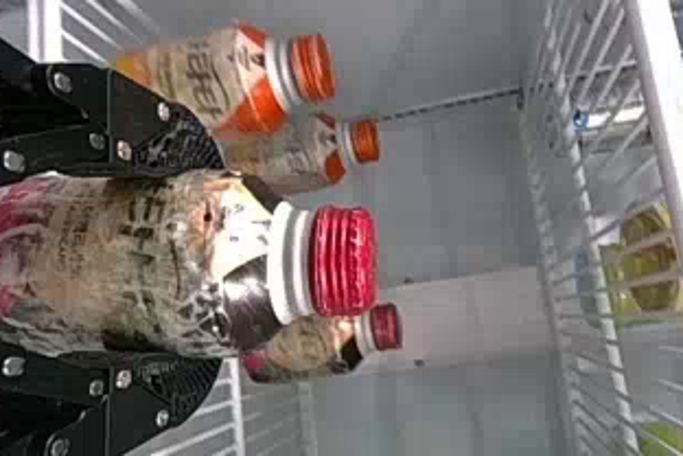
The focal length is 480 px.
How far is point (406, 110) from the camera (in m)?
0.534
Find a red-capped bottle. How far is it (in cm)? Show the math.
Location: (320, 347)
Endpoints: (241, 359), (401, 332)
Size in the image = √((401 − 241)² + (359 − 332)²) = 162 px
Physical size ≈ 13.2 cm
Distance from the camera = focal length × physical size / size in the image = 480 × 13.2 / 162 = 39.1 cm
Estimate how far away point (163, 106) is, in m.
0.147
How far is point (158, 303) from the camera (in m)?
0.144
